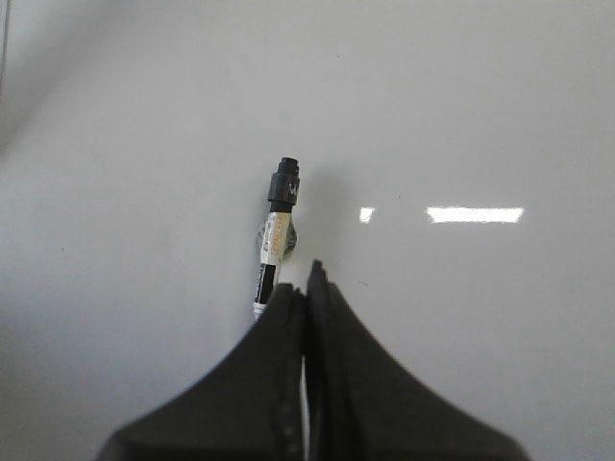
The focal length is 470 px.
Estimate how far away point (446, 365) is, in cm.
35.1
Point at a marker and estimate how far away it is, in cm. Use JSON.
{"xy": [284, 181], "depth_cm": 34.0}
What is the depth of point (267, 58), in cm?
37.5
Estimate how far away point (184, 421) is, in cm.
6.1
